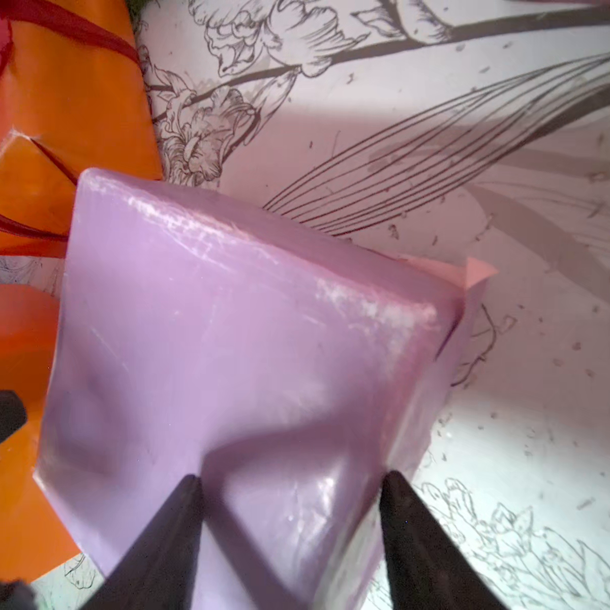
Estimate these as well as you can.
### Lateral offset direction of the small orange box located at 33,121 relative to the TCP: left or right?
left

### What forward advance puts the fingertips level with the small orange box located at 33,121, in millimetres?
114 millimetres

